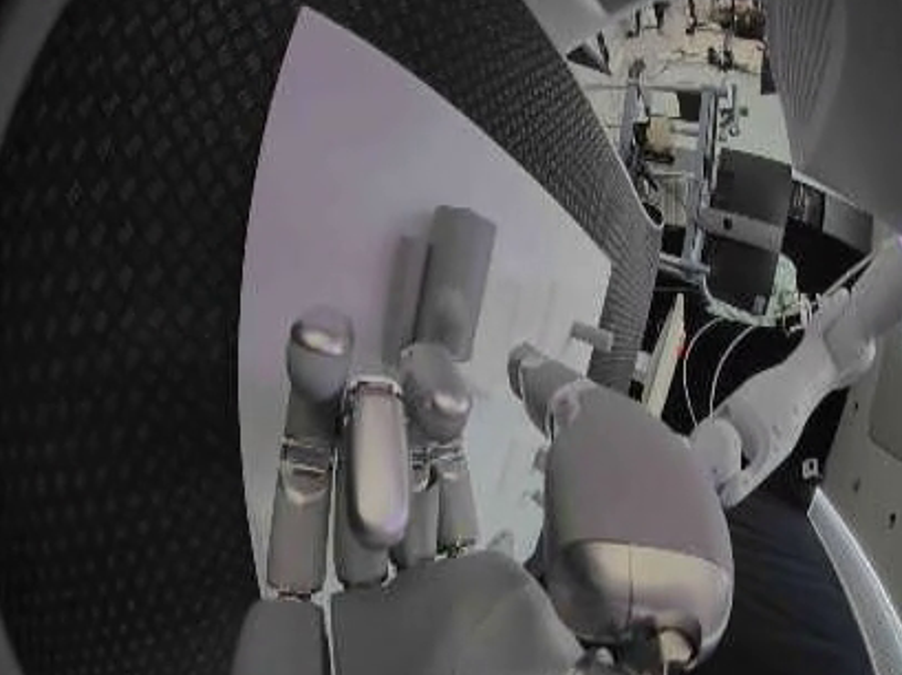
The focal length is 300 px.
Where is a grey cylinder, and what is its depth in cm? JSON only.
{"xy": [459, 243], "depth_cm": 13.4}
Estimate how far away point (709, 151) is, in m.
0.848
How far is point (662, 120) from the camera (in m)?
1.003
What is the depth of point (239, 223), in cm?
8.5
